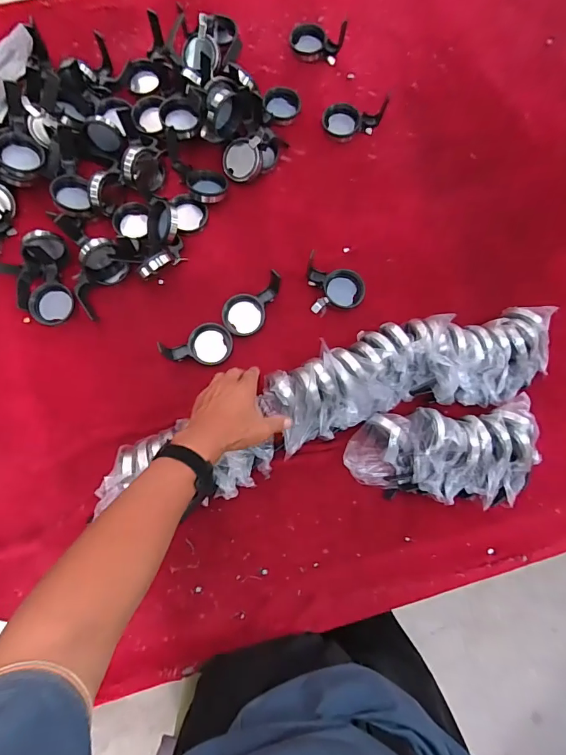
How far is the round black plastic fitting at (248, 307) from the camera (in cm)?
67.7
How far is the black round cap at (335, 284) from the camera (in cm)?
68.2
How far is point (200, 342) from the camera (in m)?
0.662
